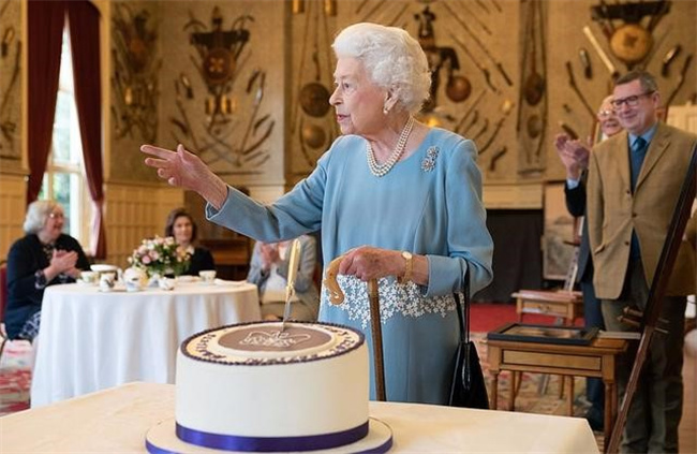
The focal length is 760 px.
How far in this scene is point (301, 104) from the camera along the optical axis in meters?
12.7

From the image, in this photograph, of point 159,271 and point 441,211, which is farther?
point 159,271

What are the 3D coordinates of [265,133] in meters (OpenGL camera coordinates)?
(-1.37, 1.54, -12.58)

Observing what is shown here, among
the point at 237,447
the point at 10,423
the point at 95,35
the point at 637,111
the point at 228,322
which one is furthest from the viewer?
the point at 95,35

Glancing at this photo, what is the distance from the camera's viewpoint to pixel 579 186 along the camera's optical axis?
427 cm

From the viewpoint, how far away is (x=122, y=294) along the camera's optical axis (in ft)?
14.5

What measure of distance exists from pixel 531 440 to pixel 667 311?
8.78ft

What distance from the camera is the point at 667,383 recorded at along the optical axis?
3557 millimetres

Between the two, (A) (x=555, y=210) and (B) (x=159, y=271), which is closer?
(B) (x=159, y=271)

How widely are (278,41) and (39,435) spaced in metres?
11.9

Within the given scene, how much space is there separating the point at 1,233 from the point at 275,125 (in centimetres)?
490

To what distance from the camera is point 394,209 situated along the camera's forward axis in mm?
1787

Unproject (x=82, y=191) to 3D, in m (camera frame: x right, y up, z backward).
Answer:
(-3.86, 0.51, -11.03)

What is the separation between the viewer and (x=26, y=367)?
612 cm

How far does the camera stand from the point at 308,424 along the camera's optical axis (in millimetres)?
1017

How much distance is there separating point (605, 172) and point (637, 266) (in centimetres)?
49

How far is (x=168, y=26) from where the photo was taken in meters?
13.0

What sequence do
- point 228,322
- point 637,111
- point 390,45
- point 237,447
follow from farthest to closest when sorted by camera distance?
point 228,322 → point 637,111 → point 390,45 → point 237,447

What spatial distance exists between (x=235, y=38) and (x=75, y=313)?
29.8 feet

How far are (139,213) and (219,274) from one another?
1807 millimetres

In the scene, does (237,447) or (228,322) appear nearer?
(237,447)

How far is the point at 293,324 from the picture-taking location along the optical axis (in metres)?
1.23

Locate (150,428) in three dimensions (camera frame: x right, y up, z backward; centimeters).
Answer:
(-30, -31, -117)
